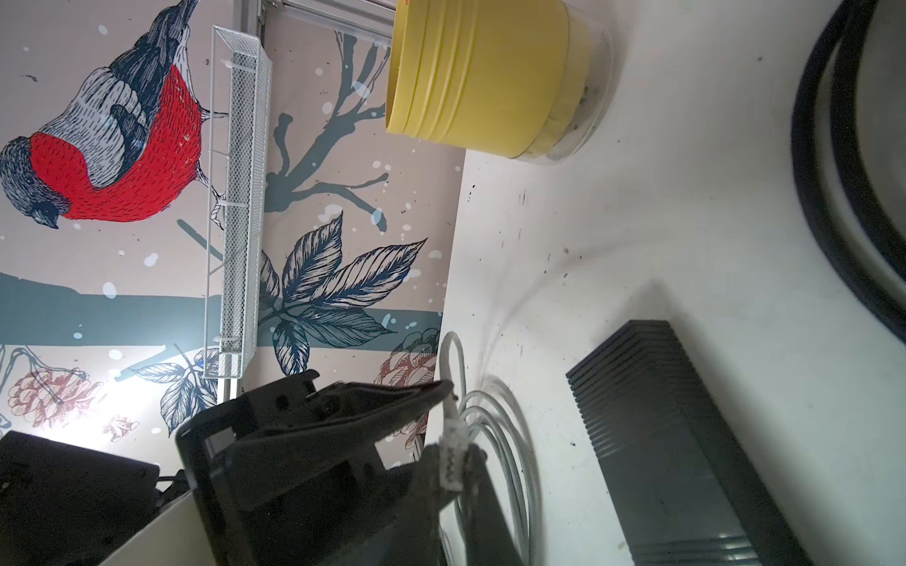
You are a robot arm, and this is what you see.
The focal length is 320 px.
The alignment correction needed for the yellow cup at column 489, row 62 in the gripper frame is 3cm to the right and 11cm up.
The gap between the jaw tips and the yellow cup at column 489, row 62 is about 22cm.
